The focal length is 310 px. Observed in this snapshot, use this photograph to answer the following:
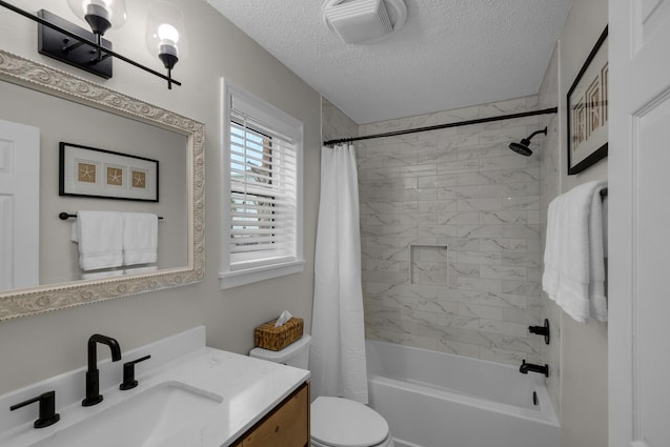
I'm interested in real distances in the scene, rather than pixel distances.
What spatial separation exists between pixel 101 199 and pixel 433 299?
2.57 meters

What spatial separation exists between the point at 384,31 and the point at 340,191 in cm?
111

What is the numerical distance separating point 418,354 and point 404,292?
0.57 meters

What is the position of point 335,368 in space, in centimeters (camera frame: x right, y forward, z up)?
(0, 232, -107)

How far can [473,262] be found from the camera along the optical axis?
269 centimetres

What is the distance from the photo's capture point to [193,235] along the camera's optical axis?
4.58 ft

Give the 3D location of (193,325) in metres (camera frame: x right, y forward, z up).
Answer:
(-0.64, 1.43, -0.46)

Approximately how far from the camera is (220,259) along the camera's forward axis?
5.15 ft

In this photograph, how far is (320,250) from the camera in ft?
7.75

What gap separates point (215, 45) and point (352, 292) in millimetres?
1746

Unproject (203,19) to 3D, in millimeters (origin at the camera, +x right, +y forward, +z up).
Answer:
(-622, 1487, 965)

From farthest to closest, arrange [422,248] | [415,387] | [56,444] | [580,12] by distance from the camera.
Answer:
1. [422,248]
2. [415,387]
3. [580,12]
4. [56,444]

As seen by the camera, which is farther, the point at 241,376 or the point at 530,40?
the point at 530,40

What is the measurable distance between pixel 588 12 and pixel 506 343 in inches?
90.5

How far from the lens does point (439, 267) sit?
2.83 metres

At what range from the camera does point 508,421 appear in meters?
1.82

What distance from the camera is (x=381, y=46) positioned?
5.91 ft

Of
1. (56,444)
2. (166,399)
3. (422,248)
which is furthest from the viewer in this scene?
(422,248)

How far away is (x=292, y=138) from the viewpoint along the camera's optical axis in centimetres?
214

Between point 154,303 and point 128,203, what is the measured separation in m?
0.41

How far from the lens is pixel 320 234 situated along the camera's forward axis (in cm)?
237

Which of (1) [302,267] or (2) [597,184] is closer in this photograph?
(2) [597,184]
